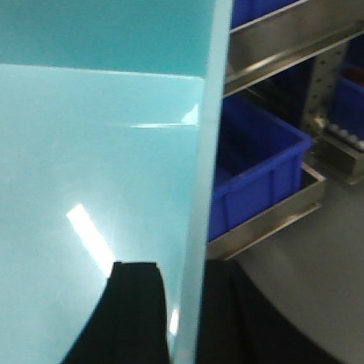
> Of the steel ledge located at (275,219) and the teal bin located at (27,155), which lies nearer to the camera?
the teal bin
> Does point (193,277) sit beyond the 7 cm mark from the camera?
yes
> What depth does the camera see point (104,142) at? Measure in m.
0.216 m
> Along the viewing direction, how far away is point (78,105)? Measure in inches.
8.7 in
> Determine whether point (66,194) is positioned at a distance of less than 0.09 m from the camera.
no
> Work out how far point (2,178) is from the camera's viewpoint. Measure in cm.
21.0 cm
